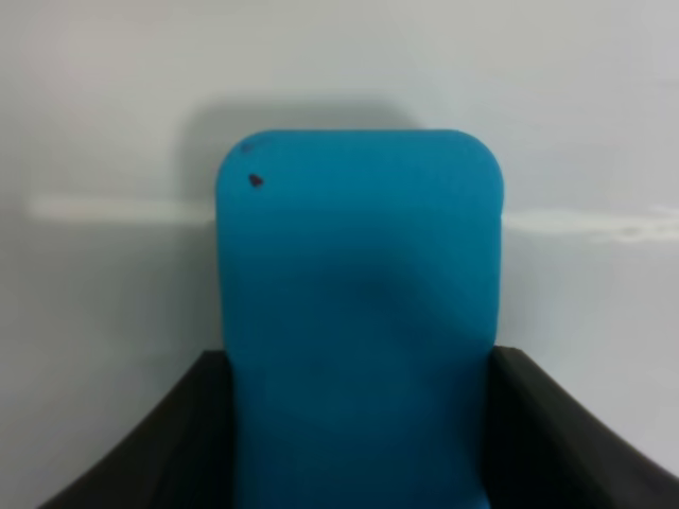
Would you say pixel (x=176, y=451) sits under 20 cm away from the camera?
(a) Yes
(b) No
a
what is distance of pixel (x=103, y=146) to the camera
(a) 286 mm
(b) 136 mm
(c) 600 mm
b
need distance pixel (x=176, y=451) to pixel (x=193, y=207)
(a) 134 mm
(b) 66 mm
b
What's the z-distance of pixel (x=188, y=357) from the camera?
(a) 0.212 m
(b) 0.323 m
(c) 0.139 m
c
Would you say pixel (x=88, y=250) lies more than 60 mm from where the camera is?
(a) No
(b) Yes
b
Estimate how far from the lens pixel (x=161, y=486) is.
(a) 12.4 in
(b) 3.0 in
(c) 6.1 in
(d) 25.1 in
b
